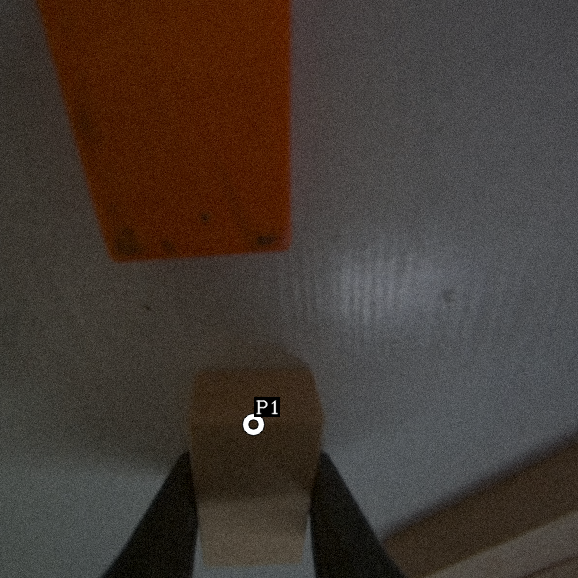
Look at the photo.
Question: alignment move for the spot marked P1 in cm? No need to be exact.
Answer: left 0 / up 3

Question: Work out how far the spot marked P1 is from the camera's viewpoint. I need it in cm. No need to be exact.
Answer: 7

